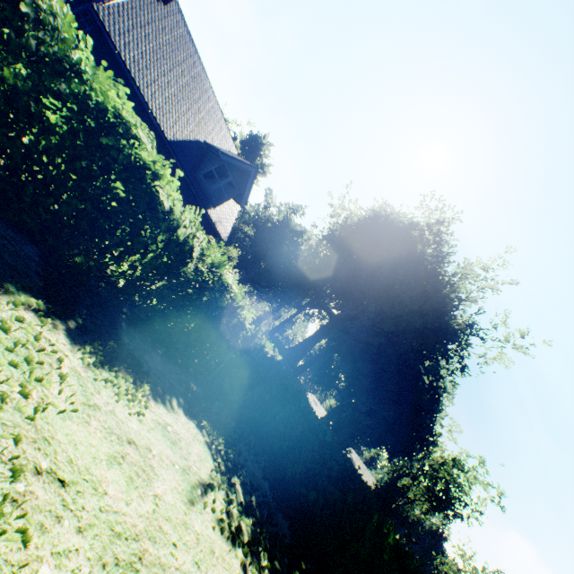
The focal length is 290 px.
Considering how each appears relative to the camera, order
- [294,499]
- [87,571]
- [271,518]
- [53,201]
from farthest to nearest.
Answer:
[294,499]
[271,518]
[53,201]
[87,571]

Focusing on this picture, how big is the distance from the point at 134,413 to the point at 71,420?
4.02ft

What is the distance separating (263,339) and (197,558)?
5398 millimetres

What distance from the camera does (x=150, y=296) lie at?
633 centimetres

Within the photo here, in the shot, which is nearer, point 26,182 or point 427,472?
point 26,182

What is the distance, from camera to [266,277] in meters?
70.0

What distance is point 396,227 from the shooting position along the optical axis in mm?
33156

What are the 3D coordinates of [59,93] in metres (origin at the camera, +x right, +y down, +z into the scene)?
(-2.96, -2.52, 3.74)

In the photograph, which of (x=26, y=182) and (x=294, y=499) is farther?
(x=294, y=499)

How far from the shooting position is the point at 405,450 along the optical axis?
4494cm

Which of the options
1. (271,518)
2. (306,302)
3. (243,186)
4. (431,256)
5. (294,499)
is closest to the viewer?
(271,518)

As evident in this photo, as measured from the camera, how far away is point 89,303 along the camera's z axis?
4855mm

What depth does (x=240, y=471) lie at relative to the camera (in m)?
6.78

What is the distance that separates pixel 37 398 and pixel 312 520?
9.18 meters

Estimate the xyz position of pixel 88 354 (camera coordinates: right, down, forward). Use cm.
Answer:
(-271, 92, 391)

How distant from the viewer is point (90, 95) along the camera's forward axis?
388 cm

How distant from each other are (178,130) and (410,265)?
96.9ft

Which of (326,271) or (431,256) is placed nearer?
(431,256)

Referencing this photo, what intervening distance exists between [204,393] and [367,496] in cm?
651

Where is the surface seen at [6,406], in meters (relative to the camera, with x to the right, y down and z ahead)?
(-2.35, 1.00, 2.40)

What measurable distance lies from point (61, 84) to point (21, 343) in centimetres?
331

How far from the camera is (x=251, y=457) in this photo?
27.5 feet

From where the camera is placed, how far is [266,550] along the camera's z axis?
17.5 feet
